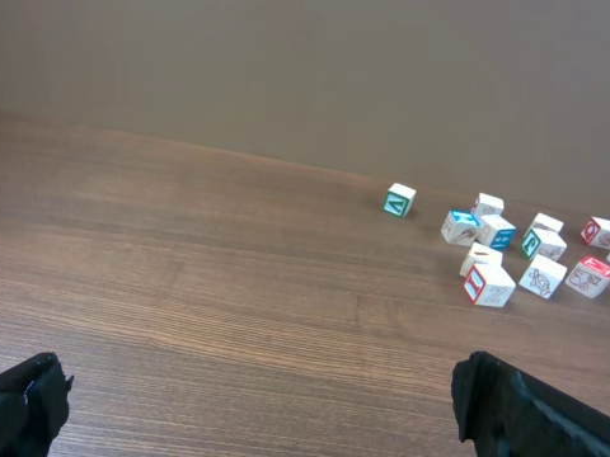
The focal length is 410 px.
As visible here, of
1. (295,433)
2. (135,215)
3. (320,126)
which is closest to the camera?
(295,433)

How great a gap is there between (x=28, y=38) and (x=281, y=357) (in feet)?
1.806

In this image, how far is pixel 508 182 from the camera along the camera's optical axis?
642mm

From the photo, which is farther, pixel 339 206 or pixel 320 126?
pixel 320 126

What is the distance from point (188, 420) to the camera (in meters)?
0.253

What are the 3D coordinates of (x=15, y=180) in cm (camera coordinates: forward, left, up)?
(43.3, 32.5, 5.4)

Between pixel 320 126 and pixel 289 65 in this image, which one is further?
pixel 320 126

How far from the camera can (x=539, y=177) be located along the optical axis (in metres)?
0.636

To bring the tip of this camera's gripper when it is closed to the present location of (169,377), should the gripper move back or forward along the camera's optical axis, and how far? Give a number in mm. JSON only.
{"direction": "forward", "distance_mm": 180}

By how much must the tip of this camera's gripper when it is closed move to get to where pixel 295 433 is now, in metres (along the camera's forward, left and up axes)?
(0.169, -0.004, -0.098)

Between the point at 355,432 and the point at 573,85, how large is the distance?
20.93 inches

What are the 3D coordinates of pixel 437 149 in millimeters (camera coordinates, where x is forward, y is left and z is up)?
(613, -190, 114)

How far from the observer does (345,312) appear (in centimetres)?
36.9

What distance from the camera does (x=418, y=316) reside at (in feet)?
1.266

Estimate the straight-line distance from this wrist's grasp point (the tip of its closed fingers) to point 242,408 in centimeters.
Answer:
19.7

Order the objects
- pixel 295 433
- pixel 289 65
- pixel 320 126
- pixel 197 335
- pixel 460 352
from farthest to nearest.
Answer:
pixel 320 126 > pixel 289 65 > pixel 460 352 > pixel 197 335 > pixel 295 433

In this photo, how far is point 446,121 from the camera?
0.589m

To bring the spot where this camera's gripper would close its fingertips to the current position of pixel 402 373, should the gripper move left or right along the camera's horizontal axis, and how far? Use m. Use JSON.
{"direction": "right", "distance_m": 0.084}

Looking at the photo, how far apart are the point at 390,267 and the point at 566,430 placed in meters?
0.378

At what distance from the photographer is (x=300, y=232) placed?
0.462 metres

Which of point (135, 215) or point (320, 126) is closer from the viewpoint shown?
point (135, 215)

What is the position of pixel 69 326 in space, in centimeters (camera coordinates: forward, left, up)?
(29.0, 17.5, -7.3)

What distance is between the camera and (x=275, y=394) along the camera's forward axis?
28.4 centimetres

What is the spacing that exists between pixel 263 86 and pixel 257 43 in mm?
56

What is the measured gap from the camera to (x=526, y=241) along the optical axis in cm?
52.3

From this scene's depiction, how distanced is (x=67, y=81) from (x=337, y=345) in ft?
1.720
